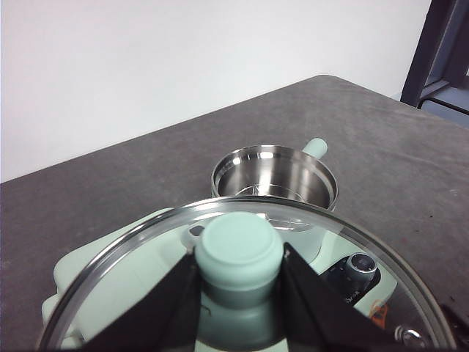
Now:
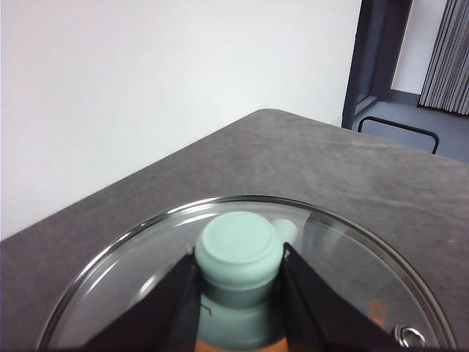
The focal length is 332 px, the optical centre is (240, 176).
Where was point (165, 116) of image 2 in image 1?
[241, 69]
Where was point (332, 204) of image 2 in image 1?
[363, 152]
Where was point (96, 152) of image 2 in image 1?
[189, 90]
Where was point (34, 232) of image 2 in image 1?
[144, 140]
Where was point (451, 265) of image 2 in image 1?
[445, 204]
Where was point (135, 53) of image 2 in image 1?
[227, 17]
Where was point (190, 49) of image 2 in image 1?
[268, 16]
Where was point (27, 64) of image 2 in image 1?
[157, 19]
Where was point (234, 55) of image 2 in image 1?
[304, 24]
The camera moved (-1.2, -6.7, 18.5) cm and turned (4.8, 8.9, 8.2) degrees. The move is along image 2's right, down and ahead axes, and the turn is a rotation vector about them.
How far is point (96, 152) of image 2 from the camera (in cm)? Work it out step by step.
Same point in image 1: (189, 90)
Lens distortion: small
Corrected for the turn = (189, 90) rotated by (-4.8, -8.9, -8.2) degrees = (126, 128)
Parallax in x = 126 - 96 = 30 px
Pixels from centre = 126 - 240 = -114 px
Depth = (focal length * move right - pixels from centre * move ahead) / parallax = (332 * (-1.2) - (-114) * 18.5) / 30 = (-398.4 - (-2109)) / 30 = 1710.6 / 30 = 57.0 cm
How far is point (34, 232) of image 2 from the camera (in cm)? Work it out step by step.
Same point in image 1: (144, 140)
Lens distortion: small
Corrected for the turn = (144, 140) rotated by (-4.8, -8.9, -8.2) degrees = (83, 185)
Parallax in x = 83 - 34 = 49 px
Pixels from centre = 83 - 240 = -157 px
Depth = (focal length * move right - pixels from centre * move ahead) / parallax = (332 * (-1.2) - (-157) * 18.5) / 49 = (-398.4 - (-2904.5)) / 49 = 2506.1 / 49 = 51.1 cm
